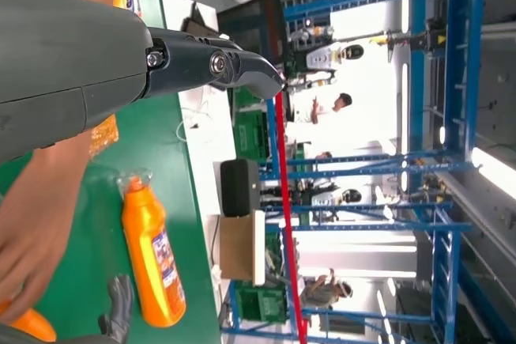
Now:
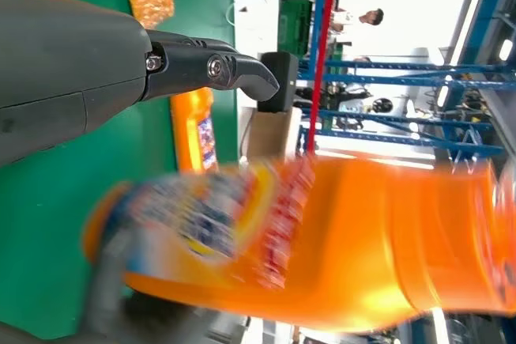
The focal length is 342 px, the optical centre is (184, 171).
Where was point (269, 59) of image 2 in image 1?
[227, 168]
